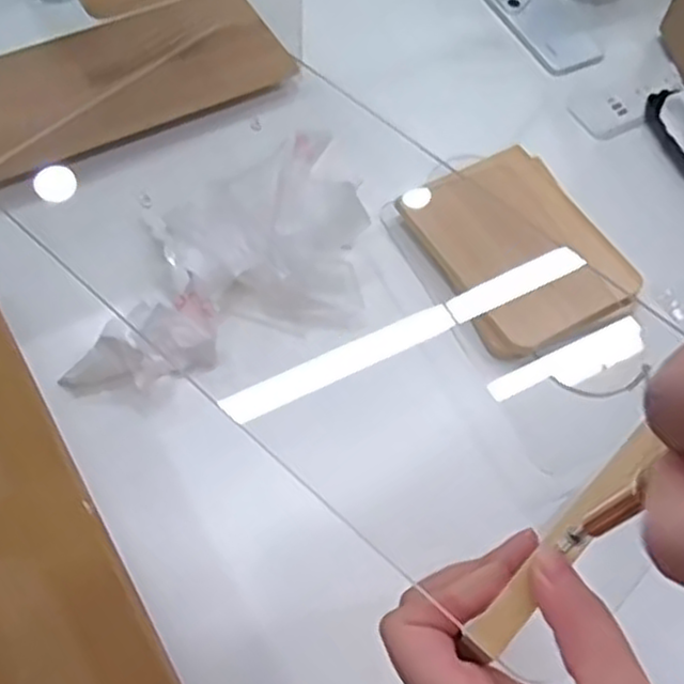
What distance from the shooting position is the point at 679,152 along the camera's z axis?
31.08 inches

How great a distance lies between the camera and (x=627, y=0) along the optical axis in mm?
925

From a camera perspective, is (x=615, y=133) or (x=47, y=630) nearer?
(x=47, y=630)

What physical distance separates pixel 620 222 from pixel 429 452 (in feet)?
1.000

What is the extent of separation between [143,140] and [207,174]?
0.255ft

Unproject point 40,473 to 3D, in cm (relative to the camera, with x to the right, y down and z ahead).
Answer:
(-18.3, 8.0, 48.0)

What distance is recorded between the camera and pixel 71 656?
417 millimetres

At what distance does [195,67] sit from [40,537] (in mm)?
508

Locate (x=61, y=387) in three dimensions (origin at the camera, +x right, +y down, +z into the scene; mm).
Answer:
(-226, 37, 639)

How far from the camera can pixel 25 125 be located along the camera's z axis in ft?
2.452

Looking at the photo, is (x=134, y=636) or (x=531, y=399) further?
(x=531, y=399)

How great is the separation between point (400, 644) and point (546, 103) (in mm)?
714

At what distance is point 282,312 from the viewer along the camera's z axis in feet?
2.226

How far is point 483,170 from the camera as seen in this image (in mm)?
761

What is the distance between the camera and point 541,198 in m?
0.738

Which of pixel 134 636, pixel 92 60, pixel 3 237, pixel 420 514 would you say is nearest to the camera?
pixel 134 636

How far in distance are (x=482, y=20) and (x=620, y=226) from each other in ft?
0.981

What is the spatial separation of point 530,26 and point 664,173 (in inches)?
9.30

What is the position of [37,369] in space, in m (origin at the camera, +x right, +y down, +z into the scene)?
(-0.249, 0.023, 0.652)

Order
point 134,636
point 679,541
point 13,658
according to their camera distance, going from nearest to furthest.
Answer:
point 679,541 < point 13,658 < point 134,636

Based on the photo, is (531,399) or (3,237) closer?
(531,399)

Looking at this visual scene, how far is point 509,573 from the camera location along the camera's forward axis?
10.42 inches

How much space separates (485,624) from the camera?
9.97 inches
